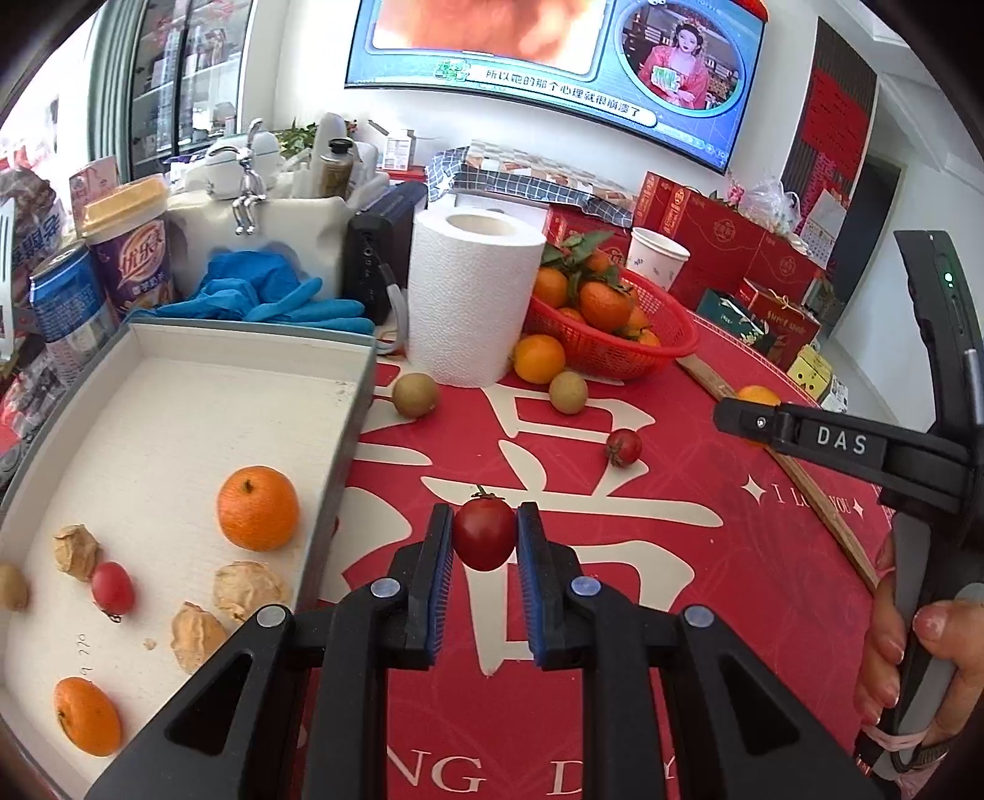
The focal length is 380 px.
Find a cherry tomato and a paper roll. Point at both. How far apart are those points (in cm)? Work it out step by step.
Cherry tomato: at (483, 534), depth: about 10.5 cm
Paper roll: at (467, 295), depth: about 20.0 cm
Gap in the image plane: about 10.2 cm
Depth gap = 20.0 - 10.5 = 9.5 cm
Total distance = sqrt(gap in the image plane^2 + depth gap^2) = sqrt(10.2^2 + 9.5^2) = 13.9 cm
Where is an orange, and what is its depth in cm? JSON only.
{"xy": [540, 359], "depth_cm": 24.2}
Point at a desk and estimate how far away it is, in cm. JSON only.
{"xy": [706, 554], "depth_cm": 18.4}
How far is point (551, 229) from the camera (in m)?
1.33
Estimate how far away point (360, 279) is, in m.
0.25
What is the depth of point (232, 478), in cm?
13.0
